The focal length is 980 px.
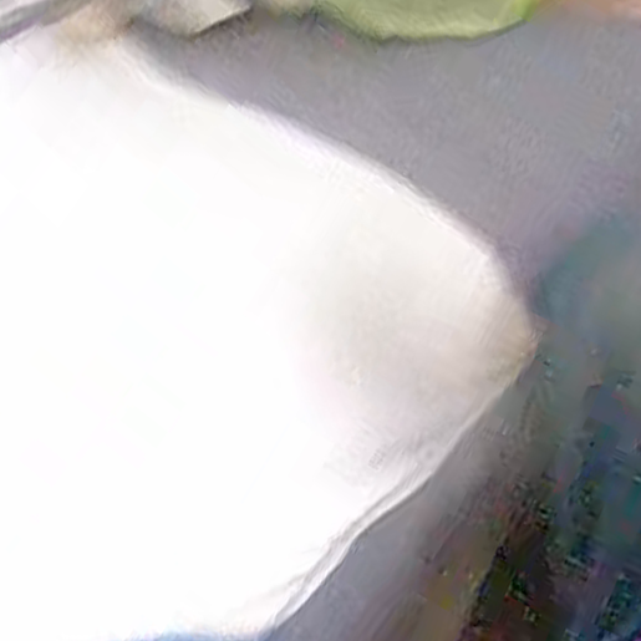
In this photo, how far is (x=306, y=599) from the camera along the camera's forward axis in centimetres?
43.8

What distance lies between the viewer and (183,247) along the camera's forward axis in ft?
2.291

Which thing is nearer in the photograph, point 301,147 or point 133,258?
point 301,147

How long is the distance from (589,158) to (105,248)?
0.357 metres

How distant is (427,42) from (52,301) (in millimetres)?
328

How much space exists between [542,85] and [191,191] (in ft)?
0.856

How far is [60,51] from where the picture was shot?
705 millimetres

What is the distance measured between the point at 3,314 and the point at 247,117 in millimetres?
223

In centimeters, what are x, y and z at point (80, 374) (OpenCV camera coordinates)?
(-17.2, 3.8, 71.3)

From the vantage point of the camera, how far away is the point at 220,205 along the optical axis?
685 millimetres

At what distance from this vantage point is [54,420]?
69.9cm

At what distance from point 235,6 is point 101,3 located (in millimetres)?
97

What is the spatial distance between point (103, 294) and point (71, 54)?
17.7cm

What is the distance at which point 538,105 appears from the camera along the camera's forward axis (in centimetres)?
69.0

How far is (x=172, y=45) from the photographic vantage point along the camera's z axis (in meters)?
0.709

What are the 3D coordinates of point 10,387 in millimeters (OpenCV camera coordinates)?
(-215, 46, 696)

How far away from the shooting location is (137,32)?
2.310ft

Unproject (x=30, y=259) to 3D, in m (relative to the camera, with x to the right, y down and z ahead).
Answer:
(-0.209, -0.044, 0.712)

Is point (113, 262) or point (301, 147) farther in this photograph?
point (113, 262)

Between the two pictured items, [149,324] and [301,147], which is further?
[149,324]

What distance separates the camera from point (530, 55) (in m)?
0.663
